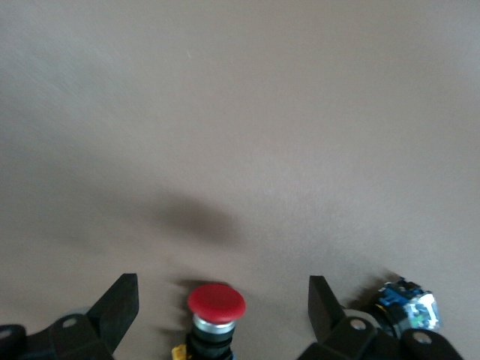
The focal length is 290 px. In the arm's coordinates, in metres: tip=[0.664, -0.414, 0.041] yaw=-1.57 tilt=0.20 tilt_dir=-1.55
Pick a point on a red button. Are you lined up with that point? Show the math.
Red button: at (219, 304)
Where the gripper would land: (215, 265)
Gap right in the picture ≈ -0.001 m
Gap up in the picture ≈ -0.018 m
Picture right, in the arm's axes = (cos(yaw), sin(yaw)) = (cos(-1.57), sin(-1.57)) = (0.001, -1.000)
Picture up, in the arm's axes = (-sin(yaw), cos(yaw)) = (1.000, 0.001)
Move = gap right × picture right + gap up × picture up = -0.001 × (0.001, -1.000) + (-0.018) × (1.000, 0.001) = (-0.018, 0.001) m
New position = tip + move = (0.664, -0.414) + (-0.018, 0.001) = (0.646, -0.413) m
Length of the move = √((-0.018)² + 0.001²) = 0.018 m
Lined up (within 0.02 m)? 0.018 < 0.02, so yes
